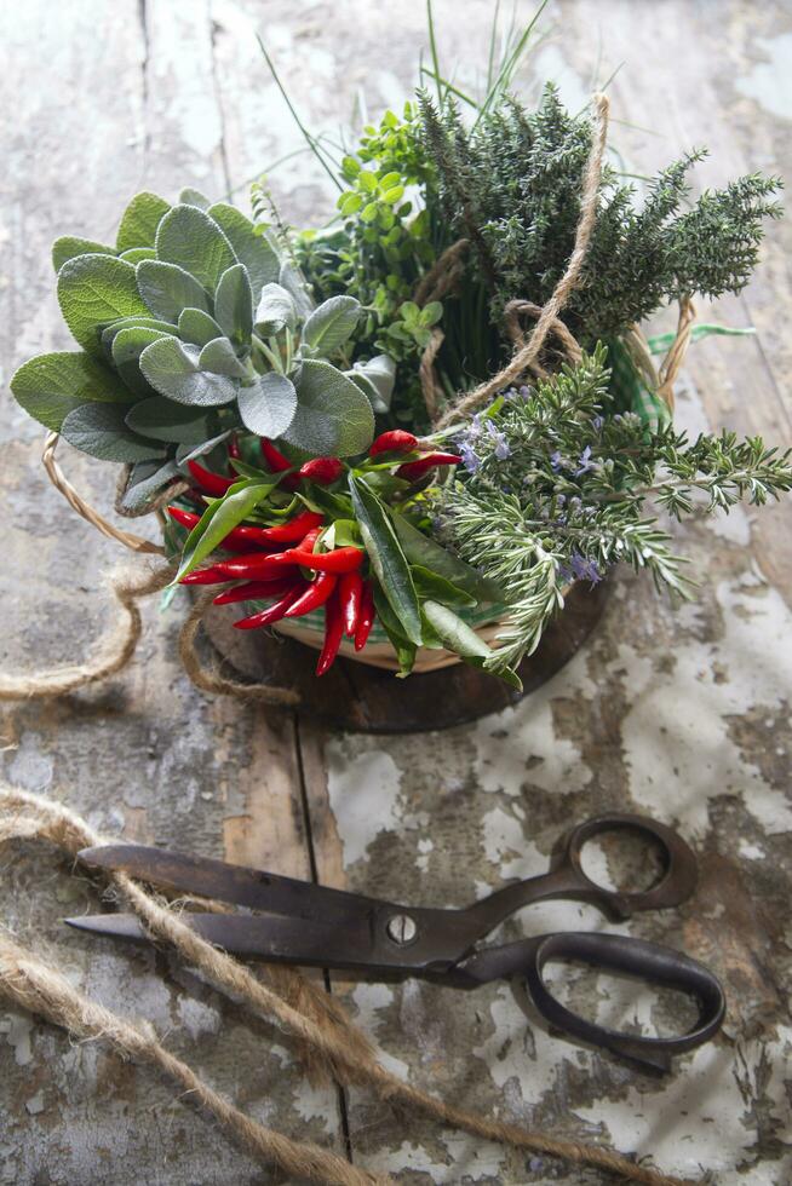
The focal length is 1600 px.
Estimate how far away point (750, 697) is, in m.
0.67
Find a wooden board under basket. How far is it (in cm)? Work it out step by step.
Pixel: (396, 695)
Edges: (240, 673), (581, 644)
Span in the image = sqrt((581 - 240)^2 + (673 - 644)^2) = 342 px
Real span ≈ 14.1 cm
Depth = focal length * real span / span in the image = 1600 * 14.1 / 342 = 66.0 cm
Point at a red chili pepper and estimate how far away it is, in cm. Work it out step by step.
Pixel: (233, 536)
Edges: (168, 513), (273, 550)
Span in the image = sqrt((273 - 168)^2 + (550 - 513)^2) = 111 px
Real span ≈ 3.9 cm
Depth = focal length * real span / span in the image = 1600 * 3.9 / 111 = 56.2 cm
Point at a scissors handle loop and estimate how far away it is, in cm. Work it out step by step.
Pixel: (636, 966)
Edges: (515, 944), (721, 1022)
Span in the image = sqrt((721 - 515)^2 + (1022 - 944)^2) = 220 px
Real span ≈ 8.3 cm
Depth = focal length * real span / span in the image = 1600 * 8.3 / 220 = 60.4 cm
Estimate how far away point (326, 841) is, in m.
0.64
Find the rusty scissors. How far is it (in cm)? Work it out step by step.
Pixel: (443, 931)
Edges: (70, 921), (719, 984)
Span in the image = sqrt((719 - 70)^2 + (984 - 921)^2) = 652 px
Real span ≈ 24.7 cm
Depth = focal length * real span / span in the image = 1600 * 24.7 / 652 = 60.6 cm
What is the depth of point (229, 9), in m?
0.86
